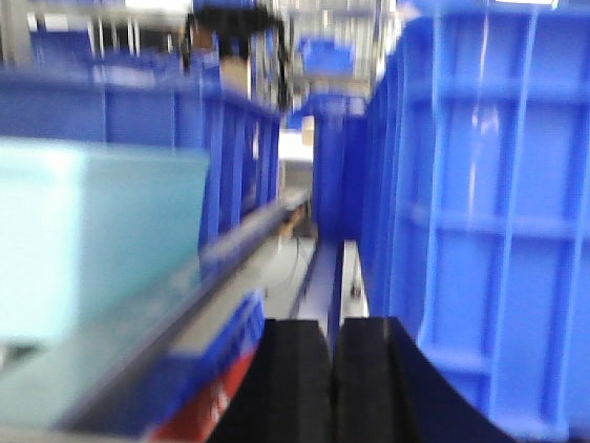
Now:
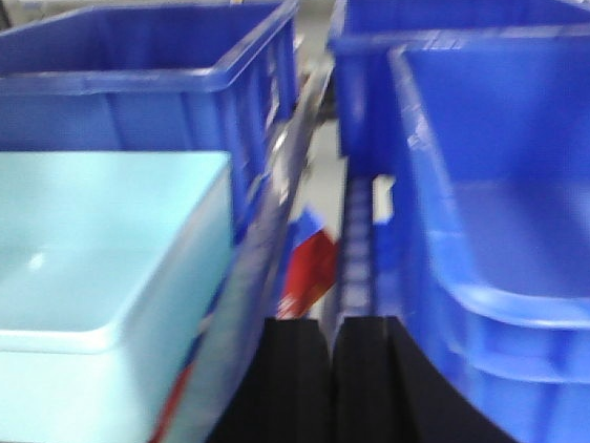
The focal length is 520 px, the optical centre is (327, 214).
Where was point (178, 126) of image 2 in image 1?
[168, 127]
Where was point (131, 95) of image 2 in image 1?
[129, 94]
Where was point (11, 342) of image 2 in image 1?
out of view
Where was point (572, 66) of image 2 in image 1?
hidden
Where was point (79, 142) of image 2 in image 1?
[67, 137]
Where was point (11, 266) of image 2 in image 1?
out of view
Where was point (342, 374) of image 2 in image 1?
on the gripper
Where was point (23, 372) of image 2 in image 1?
out of view
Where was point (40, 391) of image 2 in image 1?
out of view
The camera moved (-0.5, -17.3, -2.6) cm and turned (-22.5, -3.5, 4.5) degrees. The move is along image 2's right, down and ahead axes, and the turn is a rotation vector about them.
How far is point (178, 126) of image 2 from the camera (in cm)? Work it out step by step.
Same point in image 1: (168, 127)
Lens distortion: small
With the camera's turn undone = (168, 127) rotated by (22.5, 3.5, -4.5) degrees = (165, -92)
Shift in y = -92 - 126 = -218 px
Pixels from centre = -92 - 214 = -306 px
Depth = (focal length · move down - pixels from centre · move ahead) / shift = (520 · (-17.3) - (-306) · (-2.6)) / (-218) = (-8996 - 795.6) / (-218) = -9791.6 / (-218) = 44.9 cm
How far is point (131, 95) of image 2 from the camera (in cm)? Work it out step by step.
Same point in image 1: (129, 94)
Lens distortion: small
With the camera's turn undone = (129, 94) rotated by (22.5, 3.5, -4.5) degrees = (113, -131)
Shift in y = -131 - 95 = -226 px
Pixels from centre = -131 - 214 = -345 px
Depth = (focal length · move down - pixels from centre · move ahead) / shift = (520 · (-17.3) - (-345) · (-2.6)) / (-226) = (-8996 - 897) / (-226) = -9893 / (-226) = 43.8 cm
